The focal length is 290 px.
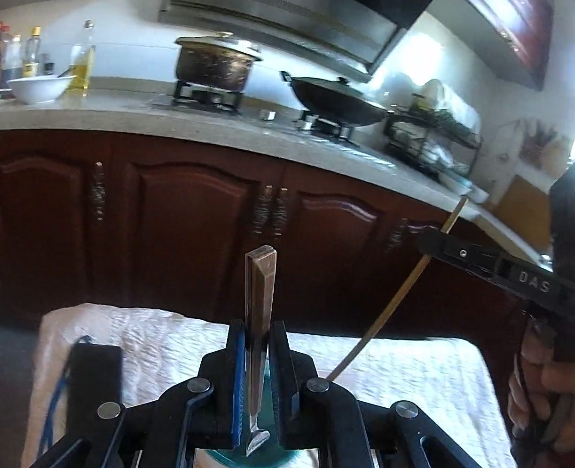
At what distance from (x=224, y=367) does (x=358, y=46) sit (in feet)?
4.099

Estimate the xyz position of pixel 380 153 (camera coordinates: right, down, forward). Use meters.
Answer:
(0.373, -0.324, 1.088)

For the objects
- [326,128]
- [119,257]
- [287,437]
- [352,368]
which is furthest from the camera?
[326,128]

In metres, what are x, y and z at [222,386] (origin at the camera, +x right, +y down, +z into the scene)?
(-0.018, 0.044, 0.075)

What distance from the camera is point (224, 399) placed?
70 millimetres

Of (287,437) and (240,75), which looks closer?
(287,437)

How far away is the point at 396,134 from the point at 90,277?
4.498ft

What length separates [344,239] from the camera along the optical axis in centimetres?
83.2

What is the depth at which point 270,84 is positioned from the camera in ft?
3.485

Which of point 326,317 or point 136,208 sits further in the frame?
point 326,317

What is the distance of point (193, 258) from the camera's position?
72.9cm

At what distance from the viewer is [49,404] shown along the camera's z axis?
0.728 ft

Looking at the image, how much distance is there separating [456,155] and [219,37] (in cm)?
135.1

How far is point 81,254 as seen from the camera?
61.3 centimetres

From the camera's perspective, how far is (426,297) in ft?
3.631

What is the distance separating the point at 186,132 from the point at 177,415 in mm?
576

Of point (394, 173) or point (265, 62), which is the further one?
point (265, 62)

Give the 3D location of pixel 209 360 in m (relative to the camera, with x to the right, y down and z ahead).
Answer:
(-0.025, 0.042, 0.087)

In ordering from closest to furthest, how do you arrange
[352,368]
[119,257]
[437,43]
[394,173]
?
[352,368]
[119,257]
[394,173]
[437,43]

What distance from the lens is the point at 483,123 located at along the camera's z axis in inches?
52.73

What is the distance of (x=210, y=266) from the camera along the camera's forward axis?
75.8cm

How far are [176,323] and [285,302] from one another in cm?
55.1

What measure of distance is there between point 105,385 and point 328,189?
0.642 m
